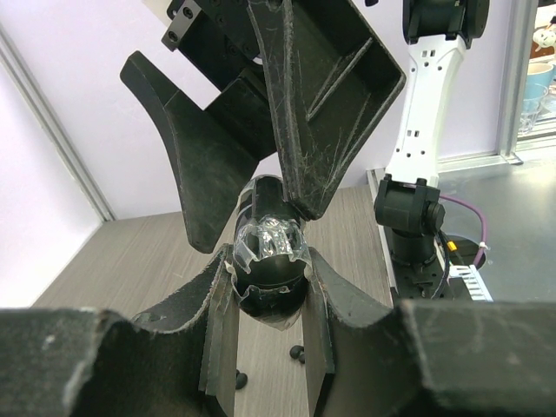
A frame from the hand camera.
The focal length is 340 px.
Prompt: Not the pixel distance, the real one: how far is the point at (120, 39) from the point at (377, 241) (metres)?
Response: 0.649 meters.

Prompt: The point at (370, 286) closer than the point at (377, 241)? (yes/no)
Response: Yes.

Prompt: Between the point at (495, 191) and the point at (393, 248), what's the distance (metres)?
Response: 0.273 meters.

Prompt: Which is the more faraway one, the point at (495, 191) or the point at (541, 65)?
Response: The point at (541, 65).

Prompt: Find the depth of the point at (393, 248). Report lengths in metres.
Response: 0.538 meters.

